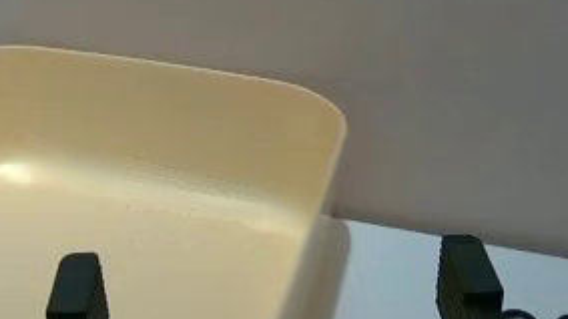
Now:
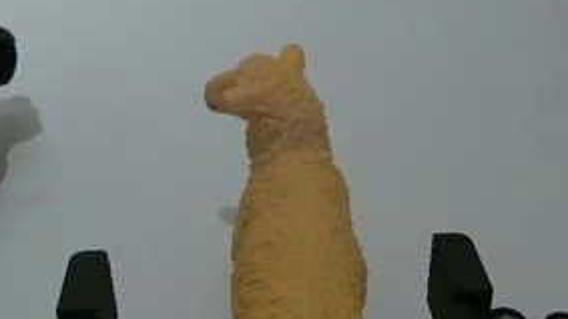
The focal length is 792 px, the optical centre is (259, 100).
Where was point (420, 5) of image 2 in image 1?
out of view
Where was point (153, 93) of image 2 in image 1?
out of view
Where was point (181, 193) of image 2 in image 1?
out of view
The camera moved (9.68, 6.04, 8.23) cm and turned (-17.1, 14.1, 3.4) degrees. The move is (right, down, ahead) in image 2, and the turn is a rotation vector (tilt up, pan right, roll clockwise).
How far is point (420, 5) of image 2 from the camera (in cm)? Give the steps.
Match in image 1: out of view, so can't triangulate
Depth by eye ≈ 34.5 cm
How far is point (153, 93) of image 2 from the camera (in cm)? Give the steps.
Match in image 1: out of view, so can't triangulate
Depth by eye ≈ 27.7 cm
